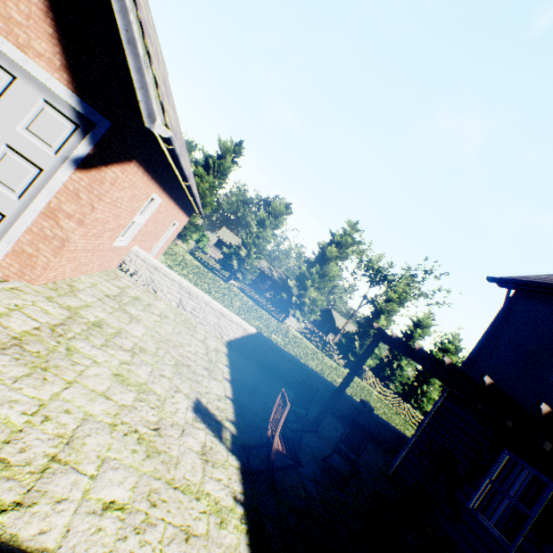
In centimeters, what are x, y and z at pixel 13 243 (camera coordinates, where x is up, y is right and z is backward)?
(52, -416, -453)

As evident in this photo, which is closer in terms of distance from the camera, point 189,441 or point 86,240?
point 189,441

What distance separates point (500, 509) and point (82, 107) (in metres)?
11.3

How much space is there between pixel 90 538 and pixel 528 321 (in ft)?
33.4

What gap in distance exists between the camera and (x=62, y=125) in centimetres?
455

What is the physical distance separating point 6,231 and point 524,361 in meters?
11.4

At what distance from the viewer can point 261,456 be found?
184 inches

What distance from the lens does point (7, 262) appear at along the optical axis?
454 centimetres

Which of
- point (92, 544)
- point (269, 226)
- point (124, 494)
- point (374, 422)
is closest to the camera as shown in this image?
point (92, 544)

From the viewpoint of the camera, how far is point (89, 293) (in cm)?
578

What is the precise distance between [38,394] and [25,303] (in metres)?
1.84

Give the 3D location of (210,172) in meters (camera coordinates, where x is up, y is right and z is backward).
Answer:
(10.27, -6.48, -28.16)

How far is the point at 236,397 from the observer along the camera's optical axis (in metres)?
6.06

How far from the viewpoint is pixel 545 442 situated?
5947 mm

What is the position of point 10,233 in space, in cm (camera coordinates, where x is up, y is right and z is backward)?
(68, -420, -451)

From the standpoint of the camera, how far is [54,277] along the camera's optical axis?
5.12 meters

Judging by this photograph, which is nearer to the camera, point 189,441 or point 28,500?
point 28,500

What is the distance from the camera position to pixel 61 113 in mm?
4533

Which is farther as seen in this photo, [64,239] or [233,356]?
[233,356]

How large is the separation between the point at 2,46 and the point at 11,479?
5766 millimetres

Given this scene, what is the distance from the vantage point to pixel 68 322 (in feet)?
14.4

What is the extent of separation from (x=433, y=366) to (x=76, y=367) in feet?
19.9

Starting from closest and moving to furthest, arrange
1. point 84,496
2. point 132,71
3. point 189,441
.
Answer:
point 84,496
point 189,441
point 132,71
